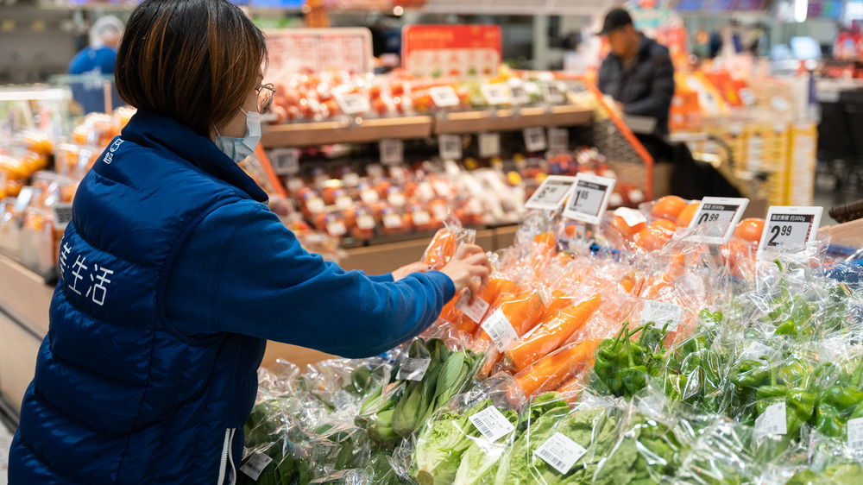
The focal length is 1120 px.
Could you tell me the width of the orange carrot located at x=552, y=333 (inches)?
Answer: 1.7
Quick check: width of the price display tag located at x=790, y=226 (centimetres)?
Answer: 7.3
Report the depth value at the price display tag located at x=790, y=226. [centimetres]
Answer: 191.7
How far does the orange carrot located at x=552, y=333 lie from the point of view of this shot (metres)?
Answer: 1.806
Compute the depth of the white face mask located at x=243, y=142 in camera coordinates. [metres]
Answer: 1.753
